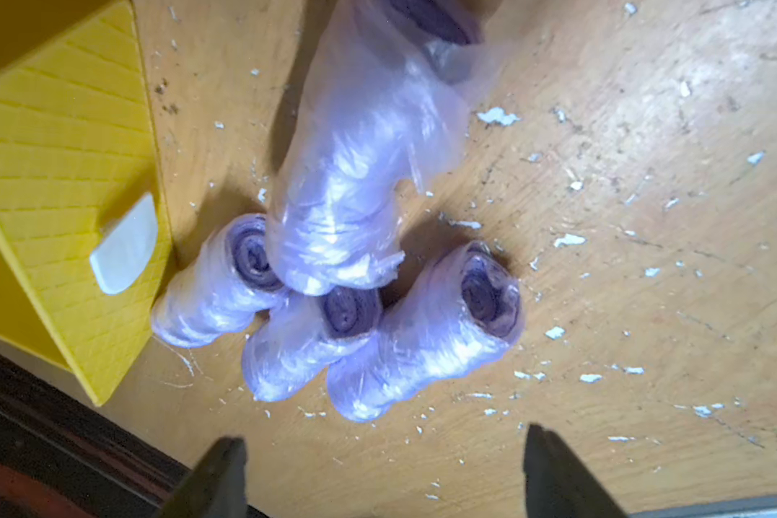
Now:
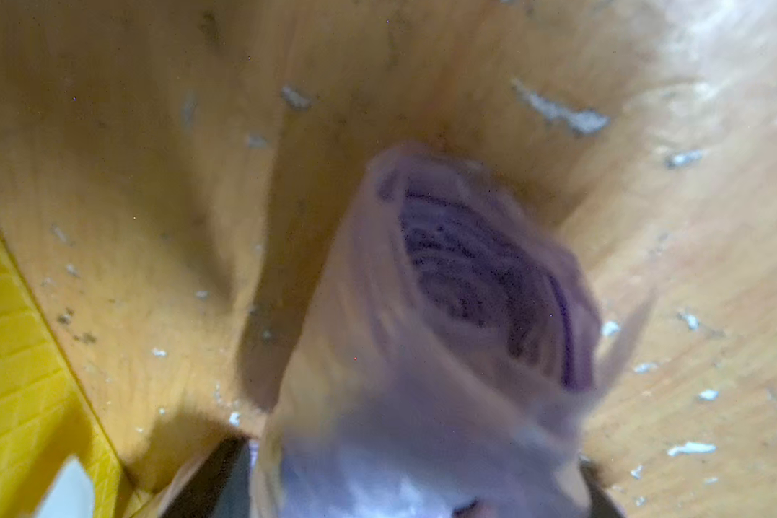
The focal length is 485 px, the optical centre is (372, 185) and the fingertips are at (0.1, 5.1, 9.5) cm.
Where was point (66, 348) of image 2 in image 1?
[155, 116]
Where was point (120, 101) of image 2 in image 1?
out of view
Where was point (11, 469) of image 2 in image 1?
[114, 183]
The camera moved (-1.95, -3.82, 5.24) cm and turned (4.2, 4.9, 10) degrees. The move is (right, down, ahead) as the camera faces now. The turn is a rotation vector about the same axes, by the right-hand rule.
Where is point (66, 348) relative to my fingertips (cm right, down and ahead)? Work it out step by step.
Match in image 1: (155, 116)
Lens distortion: small, but non-square pixels can throw off triangulation
Estimated depth ≈ 13.8 cm
Right of the camera ≈ -8.8 cm
Down from the camera ≈ 4.3 cm
Offset = (right, down, depth) − fingertips = (-8.8, 4.3, 13.8) − (0.1, 5.1, 9.5) = (-8.9, -0.8, 4.3) cm
Between the fingers? no
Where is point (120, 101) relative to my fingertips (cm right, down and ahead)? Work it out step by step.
Match in image 1: out of view, so can't triangulate
Estimated depth ≈ 7.9 cm
Right of the camera = (x − centre x) × depth / focal length = (120 − 372) × 7.9 / 485 = -4.1 cm
Down from the camera = (y − centre y) × depth / focal length = (101 − 185) × 7.9 / 485 = -1.4 cm
Offset = (right, down, depth) − fingertips = (-4.1, -1.4, 7.9) − (0.1, 5.1, 9.5) = (-4.2, -6.5, -1.6) cm
Between the fingers? no
